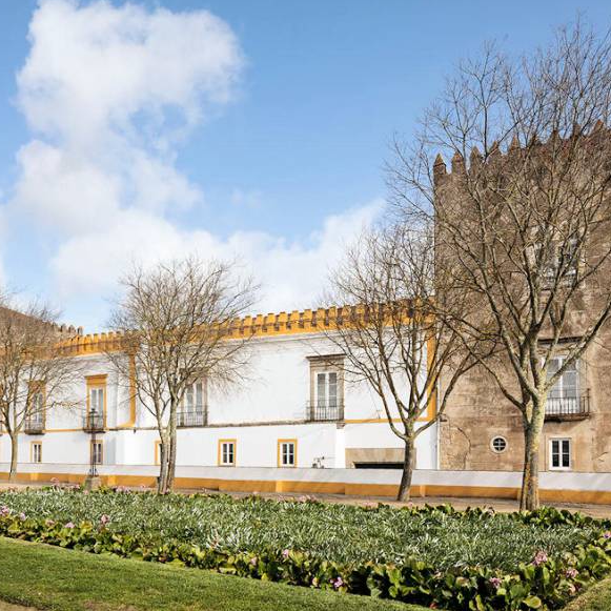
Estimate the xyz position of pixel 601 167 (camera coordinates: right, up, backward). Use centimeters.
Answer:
(577, 269, -1557)

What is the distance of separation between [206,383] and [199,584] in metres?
25.8

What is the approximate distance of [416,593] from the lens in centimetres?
830

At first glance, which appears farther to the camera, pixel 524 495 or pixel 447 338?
pixel 447 338

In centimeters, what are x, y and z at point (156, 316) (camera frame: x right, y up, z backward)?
(-557, -39, -2979)

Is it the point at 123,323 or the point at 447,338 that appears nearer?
the point at 447,338

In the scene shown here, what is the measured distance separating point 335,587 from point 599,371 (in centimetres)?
2030

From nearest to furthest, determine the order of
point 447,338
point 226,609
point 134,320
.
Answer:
point 226,609, point 447,338, point 134,320

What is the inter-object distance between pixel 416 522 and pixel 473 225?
26.4 ft

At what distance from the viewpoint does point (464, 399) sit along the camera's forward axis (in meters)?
28.7

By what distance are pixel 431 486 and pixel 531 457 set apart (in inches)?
388

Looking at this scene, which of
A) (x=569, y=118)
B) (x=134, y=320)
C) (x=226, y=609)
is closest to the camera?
(x=226, y=609)

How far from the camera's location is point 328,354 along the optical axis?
31640 mm

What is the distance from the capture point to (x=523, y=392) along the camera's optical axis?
17.3 metres

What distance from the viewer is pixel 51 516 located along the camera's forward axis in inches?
555

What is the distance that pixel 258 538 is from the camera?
35.6ft

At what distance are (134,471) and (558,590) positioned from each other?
25.8 metres

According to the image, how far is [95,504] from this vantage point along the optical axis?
15675 millimetres

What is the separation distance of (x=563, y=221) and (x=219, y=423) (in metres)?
20.6

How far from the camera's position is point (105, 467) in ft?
109

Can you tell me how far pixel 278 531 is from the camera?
1146cm

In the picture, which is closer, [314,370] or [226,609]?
[226,609]

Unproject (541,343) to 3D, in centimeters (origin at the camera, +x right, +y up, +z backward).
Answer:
(794, -128, -2691)
